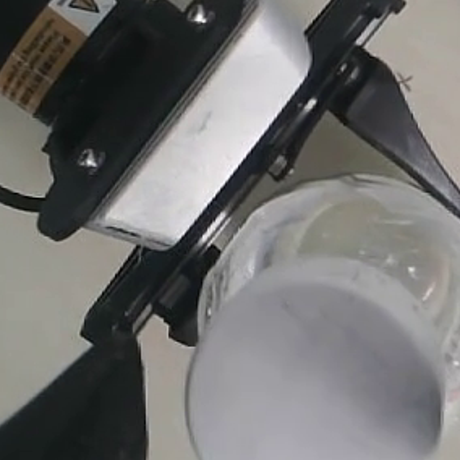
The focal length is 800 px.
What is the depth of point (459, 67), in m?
0.347
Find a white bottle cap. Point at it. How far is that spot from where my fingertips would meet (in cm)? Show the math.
Where the fingertips would meet: at (325, 397), depth ≈ 12.0 cm
White bottle cap: at (315, 402), depth ≈ 11.5 cm
Forward = object depth - fingertip depth = 11.5 - 12.0 = -0.5 cm
Right of the fingertips ≈ -0.2 cm
Down from the fingertips ≈ -0.1 cm
Straight-line distance = √(forward² + right² + down²) = √((-0.5)² + (-0.2)² + (-0.1)²) = 0.5 cm
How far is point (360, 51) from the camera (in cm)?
27.4
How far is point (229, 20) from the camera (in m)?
0.196
